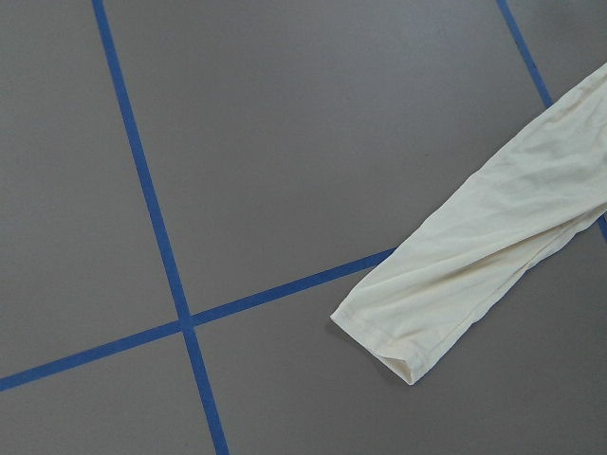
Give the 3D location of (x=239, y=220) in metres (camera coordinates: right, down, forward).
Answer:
(-0.058, -0.009, 0.398)

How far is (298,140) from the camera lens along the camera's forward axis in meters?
0.42

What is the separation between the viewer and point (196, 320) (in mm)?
378

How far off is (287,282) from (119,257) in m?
0.15

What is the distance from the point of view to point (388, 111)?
43.2 cm

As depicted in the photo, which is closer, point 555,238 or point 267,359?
point 267,359

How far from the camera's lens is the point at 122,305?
1.231 ft

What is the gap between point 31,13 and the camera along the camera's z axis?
420 millimetres

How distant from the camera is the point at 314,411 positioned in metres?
0.37

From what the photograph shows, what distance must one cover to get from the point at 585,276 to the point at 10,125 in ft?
1.80

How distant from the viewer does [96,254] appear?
38.2cm

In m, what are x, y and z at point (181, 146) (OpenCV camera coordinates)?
(-0.113, -0.077, 0.407)

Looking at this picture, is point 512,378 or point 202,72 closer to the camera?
point 512,378

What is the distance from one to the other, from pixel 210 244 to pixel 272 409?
151 mm

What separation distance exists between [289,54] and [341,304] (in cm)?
24.8

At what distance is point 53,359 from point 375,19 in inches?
17.15

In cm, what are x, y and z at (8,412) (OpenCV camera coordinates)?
(-23.7, 14.7, 35.1)

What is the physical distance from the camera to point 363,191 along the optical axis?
414 mm

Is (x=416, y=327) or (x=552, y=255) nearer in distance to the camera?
(x=416, y=327)

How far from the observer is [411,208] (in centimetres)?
41.5

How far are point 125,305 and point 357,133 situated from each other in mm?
262
